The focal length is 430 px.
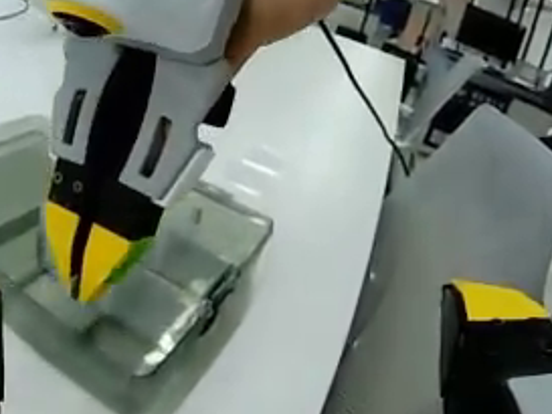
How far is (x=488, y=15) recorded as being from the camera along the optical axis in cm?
278.5

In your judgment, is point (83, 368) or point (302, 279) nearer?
point (83, 368)

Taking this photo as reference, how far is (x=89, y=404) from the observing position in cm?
18.3

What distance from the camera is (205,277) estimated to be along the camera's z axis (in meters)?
0.29

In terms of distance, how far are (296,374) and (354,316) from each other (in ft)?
0.34

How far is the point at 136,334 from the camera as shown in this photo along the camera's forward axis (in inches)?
9.11

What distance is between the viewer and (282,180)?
45.2cm

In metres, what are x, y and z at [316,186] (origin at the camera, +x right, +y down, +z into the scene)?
(0.044, -0.021, 0.465)

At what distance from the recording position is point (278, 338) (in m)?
0.27

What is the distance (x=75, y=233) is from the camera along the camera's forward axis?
0.583ft

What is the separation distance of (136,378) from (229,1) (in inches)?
6.04

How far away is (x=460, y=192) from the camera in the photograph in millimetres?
360

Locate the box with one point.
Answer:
[168,332]

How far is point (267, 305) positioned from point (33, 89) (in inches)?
14.69

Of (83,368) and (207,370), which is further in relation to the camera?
(207,370)

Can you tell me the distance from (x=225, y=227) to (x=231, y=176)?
0.13 m

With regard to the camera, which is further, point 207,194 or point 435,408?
point 207,194

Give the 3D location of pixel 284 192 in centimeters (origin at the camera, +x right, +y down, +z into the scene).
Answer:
(0.8, -1.4, 43.2)
